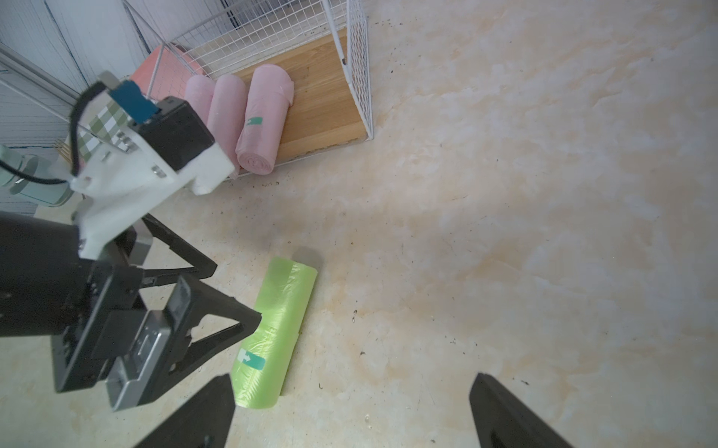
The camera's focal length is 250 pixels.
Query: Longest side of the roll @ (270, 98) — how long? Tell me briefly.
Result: About 5.1 inches.
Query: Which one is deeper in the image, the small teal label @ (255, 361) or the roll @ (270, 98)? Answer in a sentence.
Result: That's the roll.
